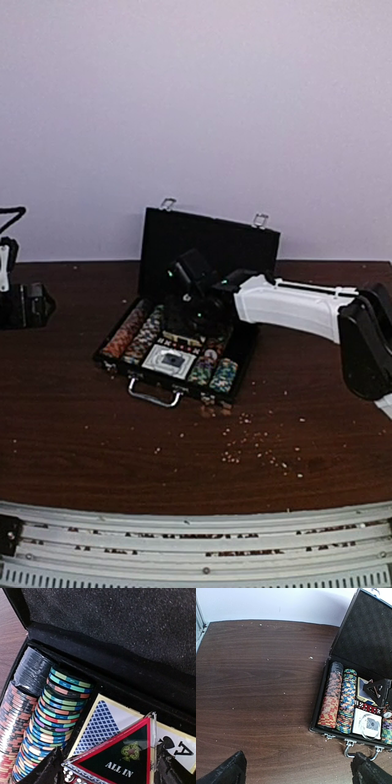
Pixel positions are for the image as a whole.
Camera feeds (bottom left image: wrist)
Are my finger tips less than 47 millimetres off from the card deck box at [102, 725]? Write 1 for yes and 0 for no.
1
